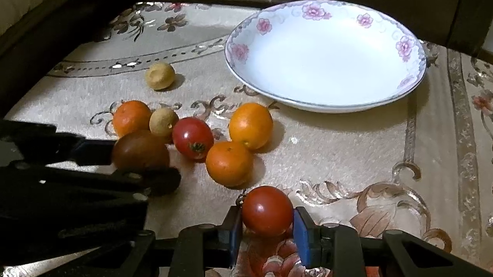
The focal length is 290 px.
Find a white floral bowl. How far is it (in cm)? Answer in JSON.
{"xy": [311, 54], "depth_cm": 27.2}
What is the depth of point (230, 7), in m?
0.350
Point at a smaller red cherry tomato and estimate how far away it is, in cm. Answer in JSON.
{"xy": [193, 137], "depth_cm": 19.3}
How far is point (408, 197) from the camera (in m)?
0.175
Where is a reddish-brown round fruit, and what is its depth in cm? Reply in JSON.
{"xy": [141, 149], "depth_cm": 16.9}
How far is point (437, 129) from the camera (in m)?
0.210
